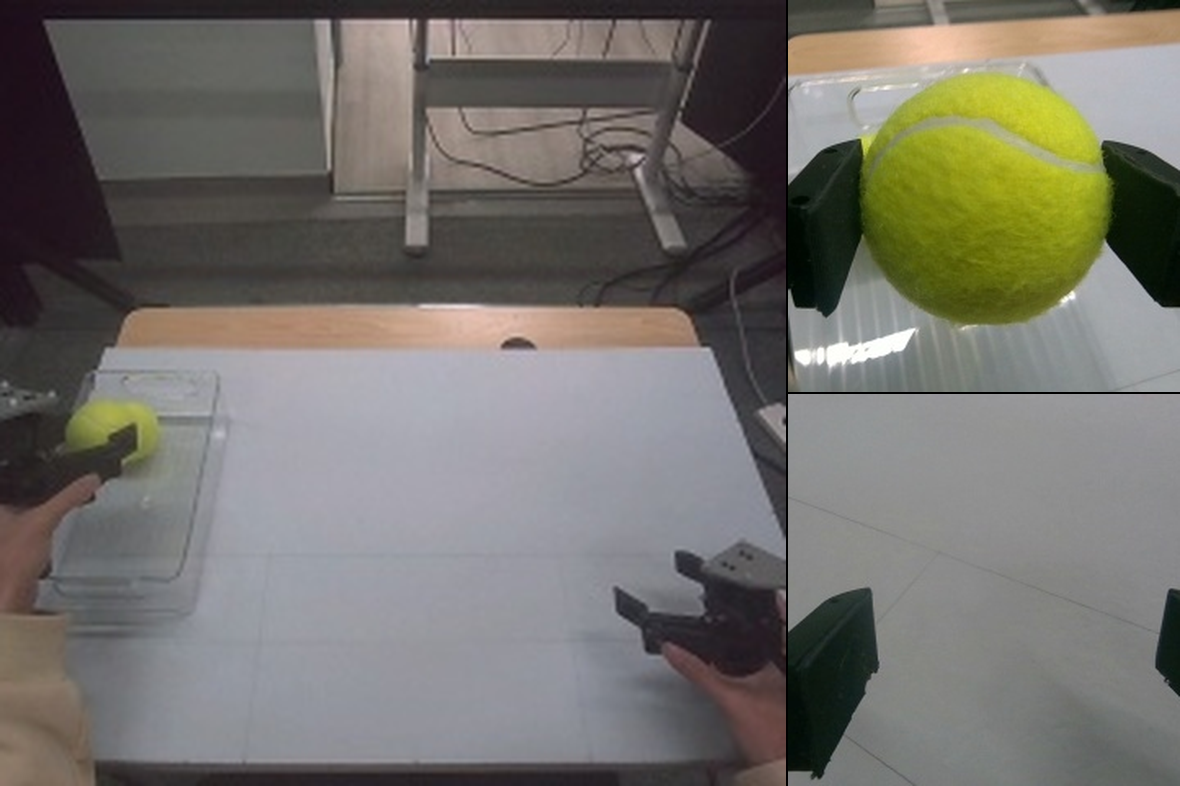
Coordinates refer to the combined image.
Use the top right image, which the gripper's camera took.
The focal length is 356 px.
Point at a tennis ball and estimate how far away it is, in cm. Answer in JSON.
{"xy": [983, 200], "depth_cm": 7.9}
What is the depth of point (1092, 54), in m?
0.383
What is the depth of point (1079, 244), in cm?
8.7
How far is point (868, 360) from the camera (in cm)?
18.9
